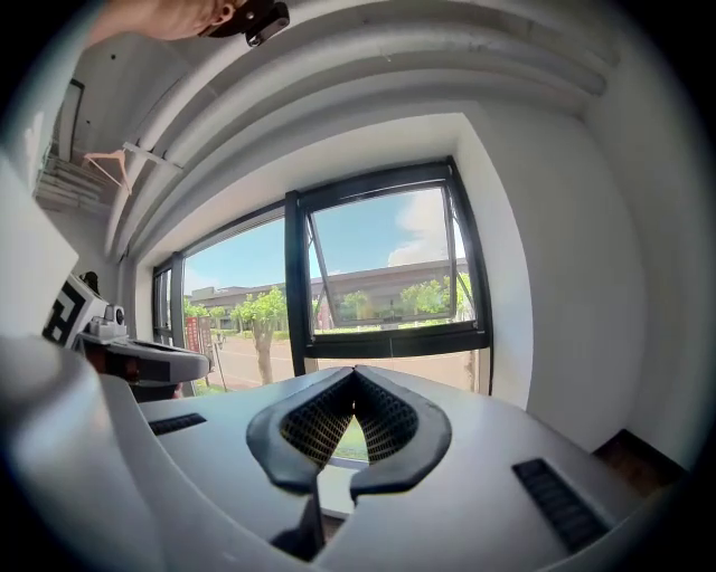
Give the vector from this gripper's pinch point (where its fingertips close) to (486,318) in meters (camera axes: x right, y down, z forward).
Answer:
(0.555, 0.096, 0.504)

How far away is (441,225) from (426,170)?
30.3 centimetres

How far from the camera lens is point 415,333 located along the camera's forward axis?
2.340 ft

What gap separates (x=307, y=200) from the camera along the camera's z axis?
881mm

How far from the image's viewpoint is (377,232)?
94.1 cm

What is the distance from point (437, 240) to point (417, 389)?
95.2cm

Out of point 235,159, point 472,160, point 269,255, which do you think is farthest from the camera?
point 269,255

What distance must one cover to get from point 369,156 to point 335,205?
0.312m

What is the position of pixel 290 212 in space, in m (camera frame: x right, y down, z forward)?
(-0.372, -0.399, 0.873)

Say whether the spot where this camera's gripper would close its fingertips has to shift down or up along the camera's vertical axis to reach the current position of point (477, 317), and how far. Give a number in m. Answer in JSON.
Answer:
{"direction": "down", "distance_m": 0.094}

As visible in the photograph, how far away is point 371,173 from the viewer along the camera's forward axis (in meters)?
0.797

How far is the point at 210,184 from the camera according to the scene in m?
0.746

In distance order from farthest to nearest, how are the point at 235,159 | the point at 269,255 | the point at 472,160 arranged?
1. the point at 269,255
2. the point at 235,159
3. the point at 472,160

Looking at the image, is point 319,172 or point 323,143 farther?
point 319,172

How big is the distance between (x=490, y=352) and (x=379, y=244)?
2.530ft

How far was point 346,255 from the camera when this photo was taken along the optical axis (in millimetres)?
997

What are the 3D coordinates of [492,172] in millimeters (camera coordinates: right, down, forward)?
(454, -373, 414)

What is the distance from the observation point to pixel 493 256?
21.02 inches

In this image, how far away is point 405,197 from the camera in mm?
867

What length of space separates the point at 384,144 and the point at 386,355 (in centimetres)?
95.1

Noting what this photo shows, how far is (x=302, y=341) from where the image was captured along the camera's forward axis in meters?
0.797

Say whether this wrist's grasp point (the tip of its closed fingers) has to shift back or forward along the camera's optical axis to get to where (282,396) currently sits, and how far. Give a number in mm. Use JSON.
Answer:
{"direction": "back", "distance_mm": 36}

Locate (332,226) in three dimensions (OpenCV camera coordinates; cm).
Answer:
(-14.6, -35.0, 99.1)

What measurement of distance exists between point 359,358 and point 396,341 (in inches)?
7.50

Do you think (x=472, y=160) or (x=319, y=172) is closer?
(x=472, y=160)

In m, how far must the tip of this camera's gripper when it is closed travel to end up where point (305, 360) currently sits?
0.811
